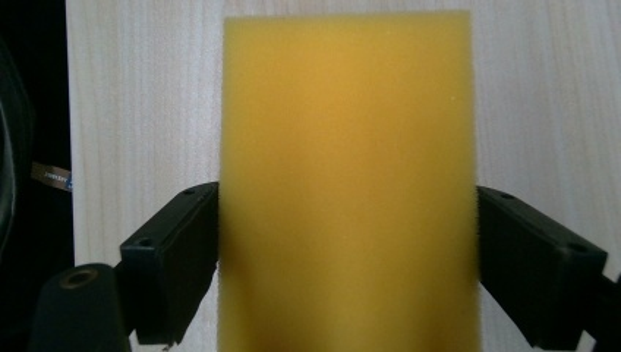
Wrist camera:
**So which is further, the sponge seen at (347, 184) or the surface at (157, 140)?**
the surface at (157, 140)

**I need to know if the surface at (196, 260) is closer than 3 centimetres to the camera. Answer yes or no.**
no

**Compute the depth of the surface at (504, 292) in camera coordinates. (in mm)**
76 millimetres

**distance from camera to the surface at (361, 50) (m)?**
0.071 metres

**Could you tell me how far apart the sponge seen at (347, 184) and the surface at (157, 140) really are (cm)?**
8.8 centimetres

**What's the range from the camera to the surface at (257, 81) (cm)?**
7.3 centimetres

